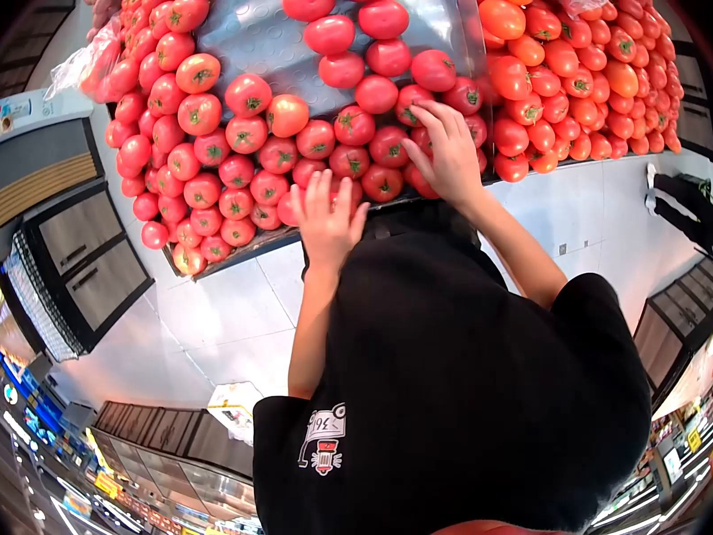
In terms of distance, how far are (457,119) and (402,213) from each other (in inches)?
8.49

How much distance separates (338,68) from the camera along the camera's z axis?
0.308 meters

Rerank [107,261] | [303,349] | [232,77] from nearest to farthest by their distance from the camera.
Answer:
[232,77], [303,349], [107,261]

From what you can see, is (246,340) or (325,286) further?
(246,340)

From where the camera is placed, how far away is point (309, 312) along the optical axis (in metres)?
0.466

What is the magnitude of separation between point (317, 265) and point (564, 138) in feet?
1.736

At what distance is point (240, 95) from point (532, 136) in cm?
46.8

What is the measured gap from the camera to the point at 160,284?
5.282ft

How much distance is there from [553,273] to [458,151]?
226 mm

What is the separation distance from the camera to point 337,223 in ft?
1.350

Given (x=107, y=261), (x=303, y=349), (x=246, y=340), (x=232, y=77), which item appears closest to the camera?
(x=232, y=77)

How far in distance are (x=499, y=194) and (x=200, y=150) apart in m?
1.379

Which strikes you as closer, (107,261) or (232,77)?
(232,77)

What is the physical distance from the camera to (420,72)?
1.021 feet

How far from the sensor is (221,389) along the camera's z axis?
1985 mm

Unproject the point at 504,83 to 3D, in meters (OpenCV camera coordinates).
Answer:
(0.204, -0.258, 0.275)

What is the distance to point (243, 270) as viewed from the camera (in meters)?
1.575

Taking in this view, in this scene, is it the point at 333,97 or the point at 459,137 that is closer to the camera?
the point at 459,137

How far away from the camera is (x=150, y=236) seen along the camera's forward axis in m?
0.478

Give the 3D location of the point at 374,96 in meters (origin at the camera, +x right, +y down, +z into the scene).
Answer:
(0.027, -0.253, 0.346)

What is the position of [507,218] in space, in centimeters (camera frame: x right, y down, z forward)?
(22.2, -7.4, 35.6)

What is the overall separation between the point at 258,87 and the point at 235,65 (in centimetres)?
7.7

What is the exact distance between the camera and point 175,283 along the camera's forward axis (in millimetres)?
1566
